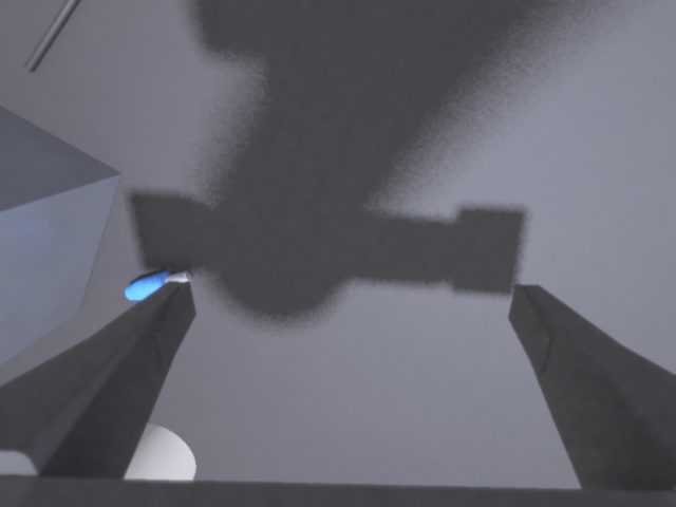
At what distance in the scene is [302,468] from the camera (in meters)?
0.23

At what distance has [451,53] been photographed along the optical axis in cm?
14.9

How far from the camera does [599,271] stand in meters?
0.17

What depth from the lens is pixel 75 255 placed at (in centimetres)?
18.5

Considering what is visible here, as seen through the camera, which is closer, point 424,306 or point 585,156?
point 585,156

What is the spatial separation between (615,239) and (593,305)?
0.093ft

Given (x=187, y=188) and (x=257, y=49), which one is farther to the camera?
(x=187, y=188)

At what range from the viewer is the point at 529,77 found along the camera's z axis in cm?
14.8

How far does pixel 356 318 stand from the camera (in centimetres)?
19.3

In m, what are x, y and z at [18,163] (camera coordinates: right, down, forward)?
(-0.114, -0.032, 0.156)

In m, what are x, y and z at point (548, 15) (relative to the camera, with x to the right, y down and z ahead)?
(0.068, -0.077, 0.141)

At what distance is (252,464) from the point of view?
236 mm

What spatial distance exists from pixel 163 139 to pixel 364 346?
0.404 ft

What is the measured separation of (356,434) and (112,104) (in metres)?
0.18

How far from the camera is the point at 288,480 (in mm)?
236

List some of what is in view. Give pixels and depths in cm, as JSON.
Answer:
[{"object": "plug", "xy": [153, 283], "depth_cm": 19.3}]

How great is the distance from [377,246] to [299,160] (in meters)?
0.05
